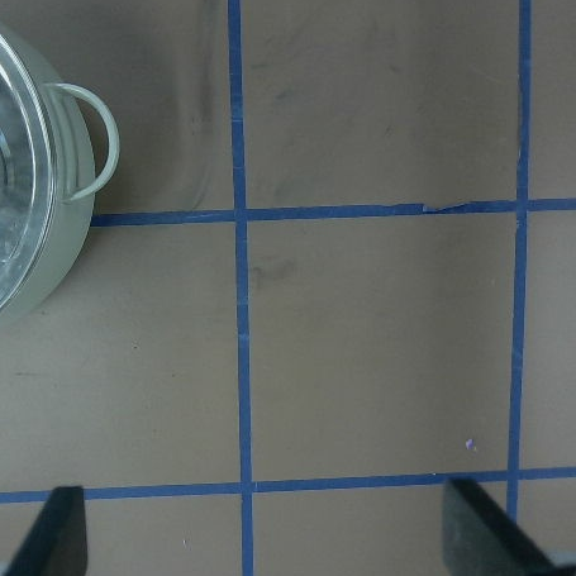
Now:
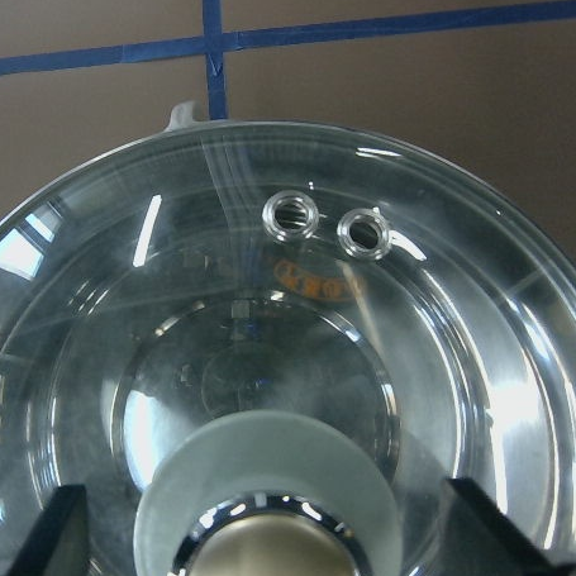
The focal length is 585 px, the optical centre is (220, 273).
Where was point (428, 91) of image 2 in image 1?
out of view
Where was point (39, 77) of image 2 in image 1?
out of view
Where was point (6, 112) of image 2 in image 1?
out of view
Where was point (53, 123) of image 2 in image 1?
out of view
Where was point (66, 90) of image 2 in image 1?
out of view
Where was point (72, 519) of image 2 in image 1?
on the gripper
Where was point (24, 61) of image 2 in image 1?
out of view
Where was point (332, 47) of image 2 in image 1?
out of view
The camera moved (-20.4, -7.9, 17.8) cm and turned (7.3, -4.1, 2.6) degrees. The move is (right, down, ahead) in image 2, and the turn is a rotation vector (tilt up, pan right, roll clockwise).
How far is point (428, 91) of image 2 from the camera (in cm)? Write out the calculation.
Same point in image 1: out of view, so can't triangulate
Estimated depth: about 30.8 cm
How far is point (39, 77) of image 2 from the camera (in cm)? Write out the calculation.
Same point in image 1: out of view, so can't triangulate
Estimated depth: about 31.8 cm
